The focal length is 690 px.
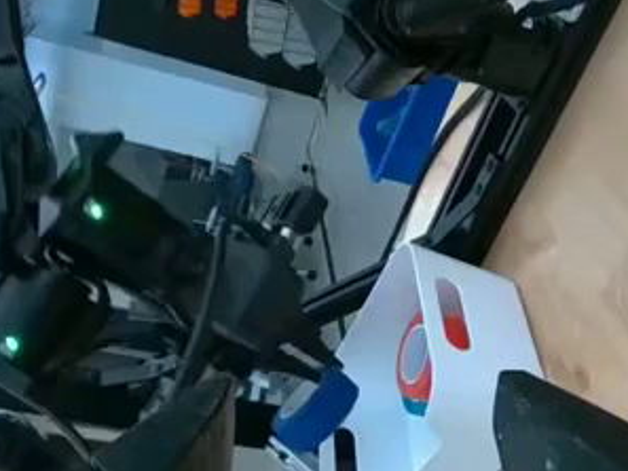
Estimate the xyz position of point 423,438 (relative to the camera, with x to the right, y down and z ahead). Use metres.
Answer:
(0.084, 0.156, 0.520)

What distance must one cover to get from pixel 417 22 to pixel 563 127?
0.418 ft

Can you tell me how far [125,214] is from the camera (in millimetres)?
377

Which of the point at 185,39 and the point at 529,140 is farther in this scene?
the point at 185,39

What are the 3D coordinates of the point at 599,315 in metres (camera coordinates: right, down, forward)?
(0.159, 0.045, 0.383)

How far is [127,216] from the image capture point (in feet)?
1.236

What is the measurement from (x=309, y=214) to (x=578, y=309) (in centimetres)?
17.1

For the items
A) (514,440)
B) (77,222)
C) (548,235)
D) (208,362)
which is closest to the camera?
(514,440)

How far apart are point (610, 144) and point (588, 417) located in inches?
14.27

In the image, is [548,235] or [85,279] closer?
[85,279]

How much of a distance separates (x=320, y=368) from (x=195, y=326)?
0.103 metres

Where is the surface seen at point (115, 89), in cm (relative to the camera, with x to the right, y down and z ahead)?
(-140.1, -101.9, 487.3)

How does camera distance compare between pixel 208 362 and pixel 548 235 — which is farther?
pixel 548 235

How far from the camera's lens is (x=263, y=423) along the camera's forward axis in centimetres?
60.3

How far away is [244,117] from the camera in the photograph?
5006 millimetres

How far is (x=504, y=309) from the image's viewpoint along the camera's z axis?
445 mm

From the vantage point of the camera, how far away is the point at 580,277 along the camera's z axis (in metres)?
0.408

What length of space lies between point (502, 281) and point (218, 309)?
19.9 cm

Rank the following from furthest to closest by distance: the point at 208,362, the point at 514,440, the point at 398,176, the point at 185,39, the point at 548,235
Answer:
the point at 185,39 > the point at 398,176 > the point at 548,235 > the point at 208,362 > the point at 514,440

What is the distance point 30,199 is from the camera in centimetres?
36.3

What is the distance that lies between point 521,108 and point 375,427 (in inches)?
10.52

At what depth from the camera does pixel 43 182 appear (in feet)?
1.210

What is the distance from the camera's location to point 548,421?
0.282ft
